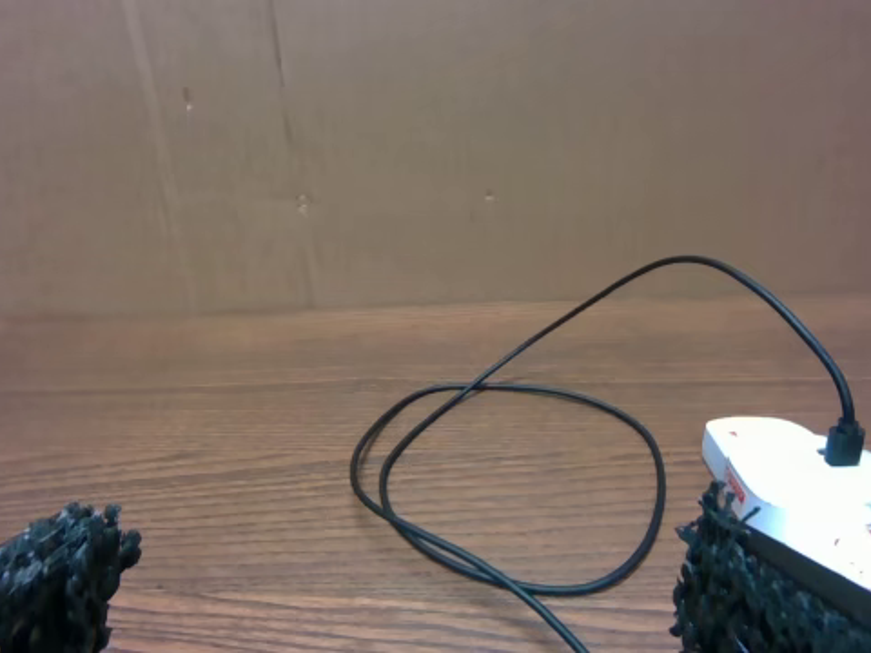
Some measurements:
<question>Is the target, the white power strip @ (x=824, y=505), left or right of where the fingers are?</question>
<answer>Going by the photo, right.</answer>
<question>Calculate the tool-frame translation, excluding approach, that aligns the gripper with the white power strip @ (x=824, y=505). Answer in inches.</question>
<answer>Go 7.5 in right and 4.6 in down.</answer>
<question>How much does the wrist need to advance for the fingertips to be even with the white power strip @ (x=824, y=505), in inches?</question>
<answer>About 5.5 in.</answer>
